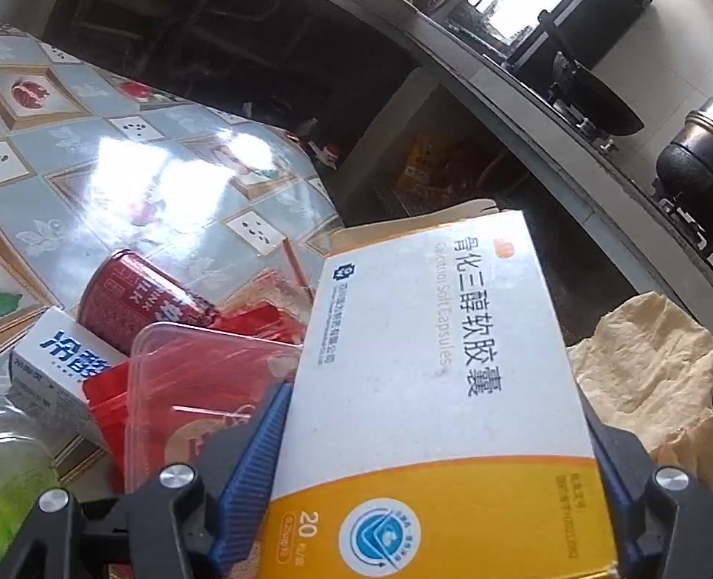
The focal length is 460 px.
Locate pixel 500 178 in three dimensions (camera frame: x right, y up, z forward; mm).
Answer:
(449, 351, 1354)

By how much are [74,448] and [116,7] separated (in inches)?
58.27

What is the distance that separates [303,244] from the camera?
1.697 feet

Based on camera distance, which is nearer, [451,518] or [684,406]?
[451,518]

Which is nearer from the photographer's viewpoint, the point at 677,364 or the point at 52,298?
the point at 677,364

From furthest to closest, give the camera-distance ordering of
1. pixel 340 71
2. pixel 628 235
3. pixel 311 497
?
pixel 340 71
pixel 628 235
pixel 311 497

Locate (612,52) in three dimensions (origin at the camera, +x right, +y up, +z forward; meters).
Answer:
(0.826, 0.793, 1.178)

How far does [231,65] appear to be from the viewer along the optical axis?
1.314m

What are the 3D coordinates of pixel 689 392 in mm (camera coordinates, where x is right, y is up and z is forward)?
(166, -54, 181)

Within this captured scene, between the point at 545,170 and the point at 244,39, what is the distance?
1044 millimetres

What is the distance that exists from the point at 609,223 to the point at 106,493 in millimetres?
739

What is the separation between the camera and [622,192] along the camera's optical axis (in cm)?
63.1

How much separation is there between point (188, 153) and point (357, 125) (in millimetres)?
889

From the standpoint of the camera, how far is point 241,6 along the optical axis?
1.178 m

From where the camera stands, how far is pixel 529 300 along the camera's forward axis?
116 mm

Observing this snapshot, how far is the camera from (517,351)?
0.104m

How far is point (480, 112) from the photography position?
36.27 inches

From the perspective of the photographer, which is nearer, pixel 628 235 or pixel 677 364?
pixel 677 364

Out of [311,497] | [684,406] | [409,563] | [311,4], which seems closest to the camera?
[409,563]

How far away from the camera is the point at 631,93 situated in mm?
1123

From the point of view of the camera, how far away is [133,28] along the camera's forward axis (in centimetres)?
118.6

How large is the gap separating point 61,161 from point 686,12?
1.659m

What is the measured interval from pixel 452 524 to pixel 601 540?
2.7cm
